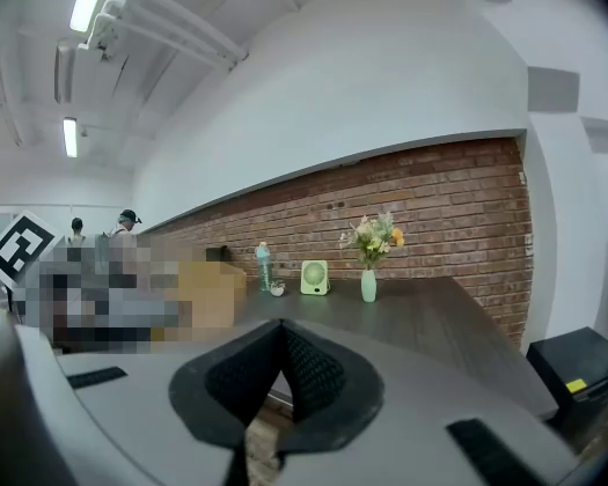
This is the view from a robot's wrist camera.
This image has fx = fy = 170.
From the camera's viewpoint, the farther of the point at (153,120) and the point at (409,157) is the point at (153,120).
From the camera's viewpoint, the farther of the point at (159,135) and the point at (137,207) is the point at (137,207).
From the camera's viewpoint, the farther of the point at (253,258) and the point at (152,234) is the point at (152,234).
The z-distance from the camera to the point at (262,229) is 4.3 ft.
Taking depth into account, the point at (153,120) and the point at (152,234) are 6.7 ft apart.
